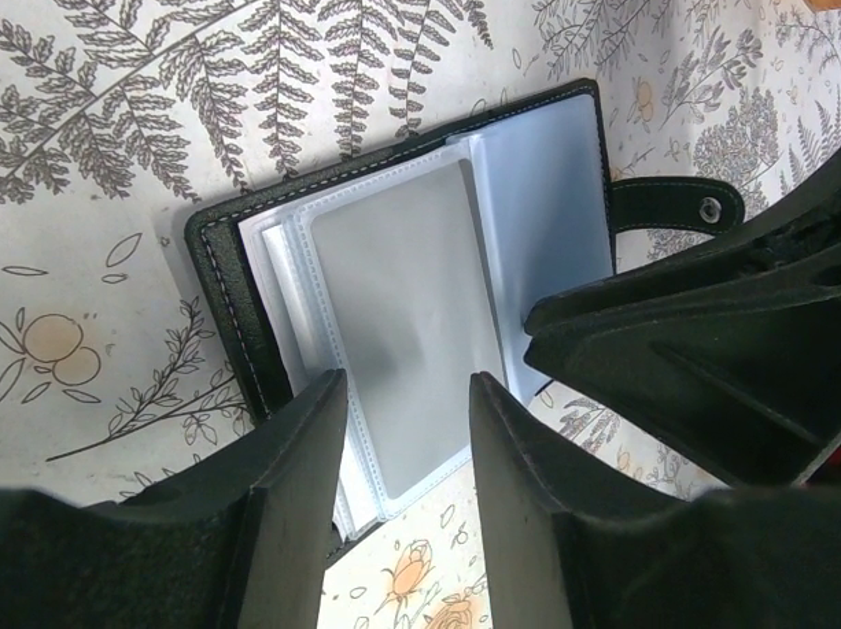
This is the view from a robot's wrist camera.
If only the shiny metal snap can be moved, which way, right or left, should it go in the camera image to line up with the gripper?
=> left
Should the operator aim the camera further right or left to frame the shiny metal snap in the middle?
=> right
